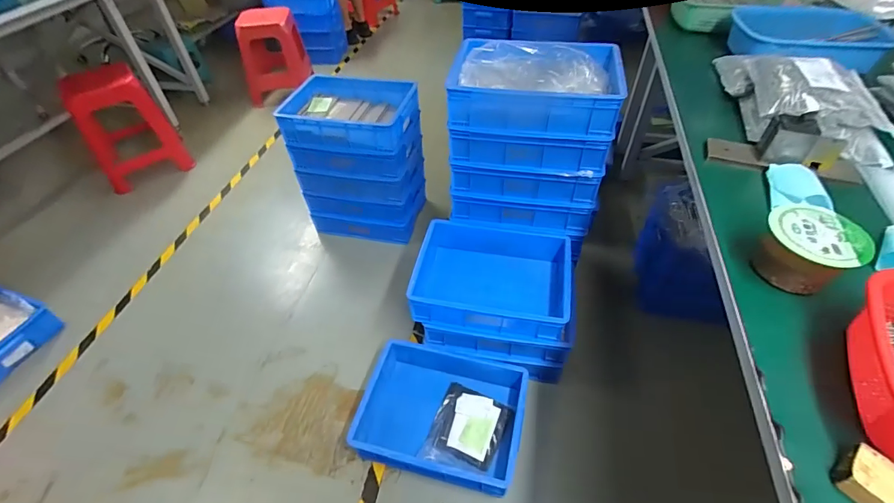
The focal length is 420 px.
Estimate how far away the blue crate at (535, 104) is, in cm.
105.8
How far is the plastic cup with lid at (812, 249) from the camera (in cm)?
50.2
